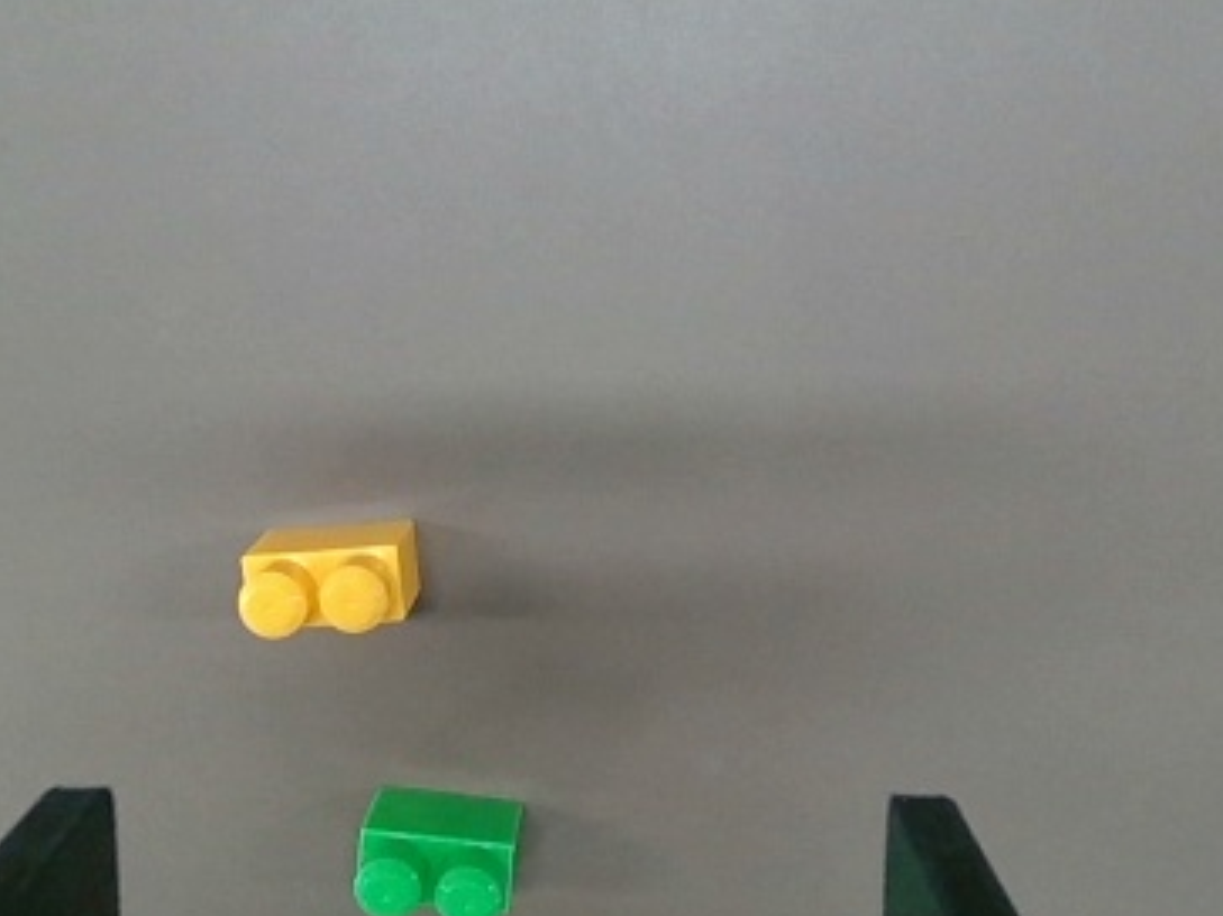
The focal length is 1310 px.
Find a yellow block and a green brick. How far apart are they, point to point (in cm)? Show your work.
Yellow block: pixel (352, 577), depth ~ 49.6 cm
Green brick: pixel (432, 846), depth ~ 52.3 cm
Gap across the image ~ 11.7 cm
Depth gap = 52.3 - 49.6 = 2.7 cm
Distance = sqrt(gap across the image**2 + depth gap**2) = sqrt(11.7**2 + 2.7**2) = 12.0 cm
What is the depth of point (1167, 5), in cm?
50.9
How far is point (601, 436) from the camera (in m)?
0.538
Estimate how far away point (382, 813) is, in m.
0.542
